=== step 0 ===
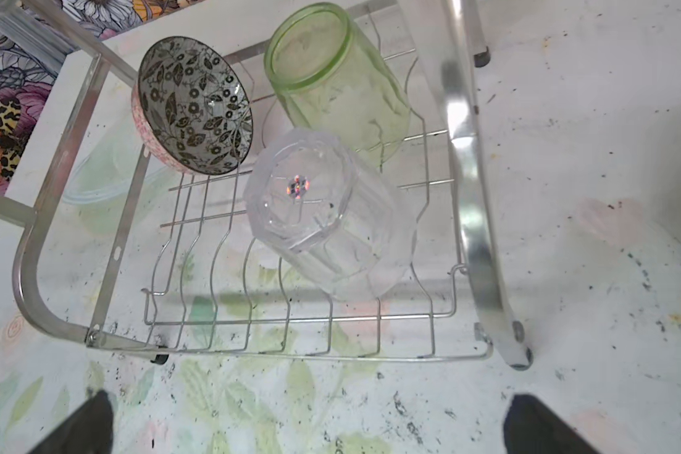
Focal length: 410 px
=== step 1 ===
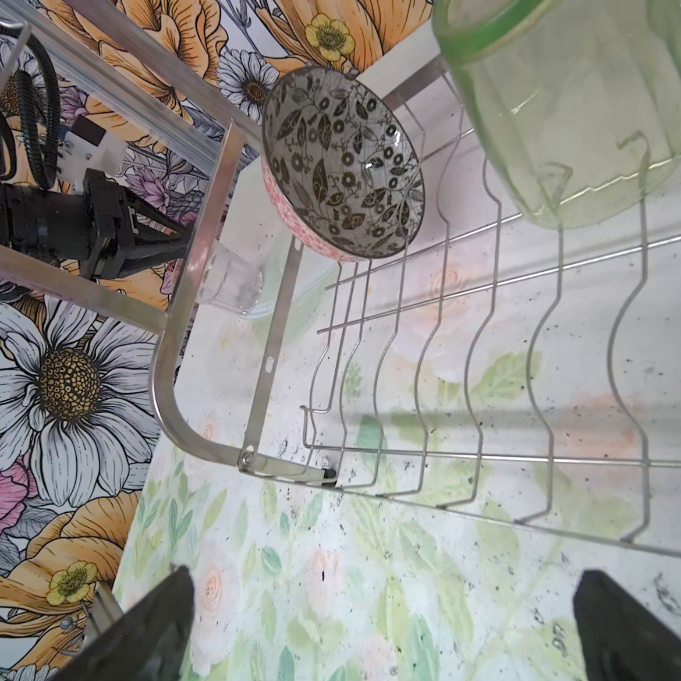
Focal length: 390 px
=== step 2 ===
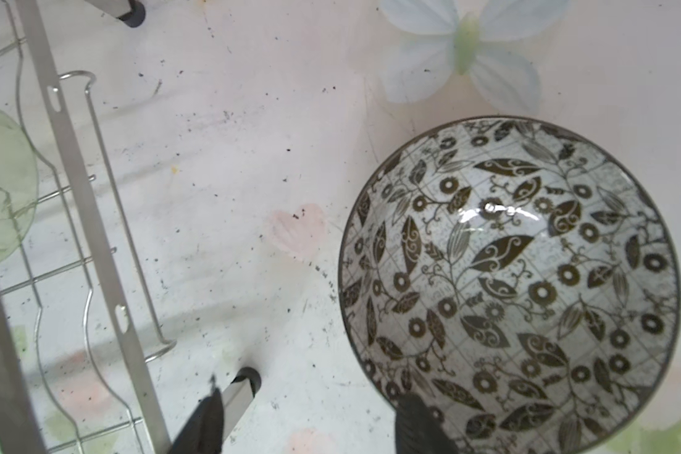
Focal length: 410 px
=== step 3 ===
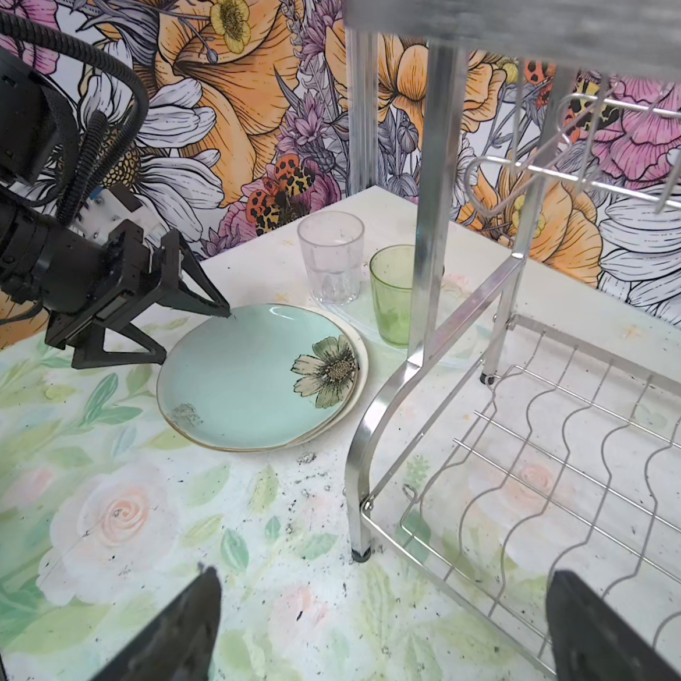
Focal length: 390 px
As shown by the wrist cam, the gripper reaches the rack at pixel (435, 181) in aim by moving up.
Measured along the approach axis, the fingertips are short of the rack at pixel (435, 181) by 13.4cm.
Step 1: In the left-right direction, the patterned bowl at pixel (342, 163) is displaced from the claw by 2.9cm left.
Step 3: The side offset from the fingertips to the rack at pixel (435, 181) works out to 2.6cm right.
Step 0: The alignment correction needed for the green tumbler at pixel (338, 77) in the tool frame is 2.1cm right and 2.7cm up.
